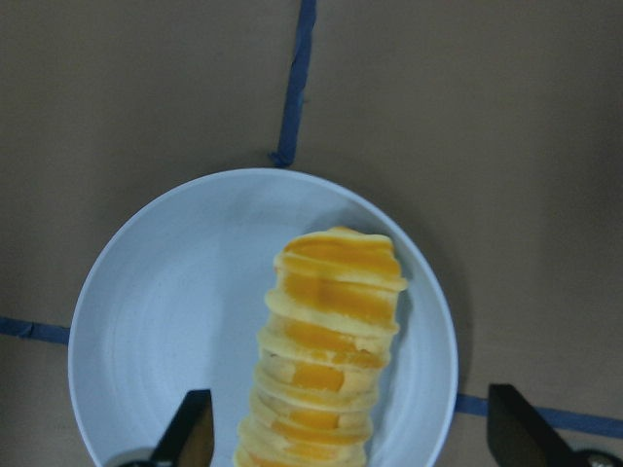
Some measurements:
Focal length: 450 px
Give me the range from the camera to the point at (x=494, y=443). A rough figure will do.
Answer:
Roughly 14 centimetres.
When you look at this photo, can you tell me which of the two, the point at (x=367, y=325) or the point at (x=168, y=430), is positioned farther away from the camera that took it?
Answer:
The point at (x=367, y=325) lies farther out.
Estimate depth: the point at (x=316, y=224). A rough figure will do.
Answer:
About 25 centimetres from the camera.
